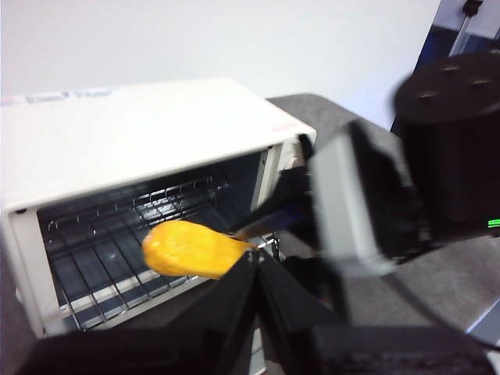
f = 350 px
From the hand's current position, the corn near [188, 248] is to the left.
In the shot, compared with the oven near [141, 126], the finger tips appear lower.
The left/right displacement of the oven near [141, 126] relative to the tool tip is 127 millimetres left.
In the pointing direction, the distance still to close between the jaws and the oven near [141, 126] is 287 millimetres.
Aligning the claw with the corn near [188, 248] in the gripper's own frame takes 40 millimetres left and 33 millimetres down.
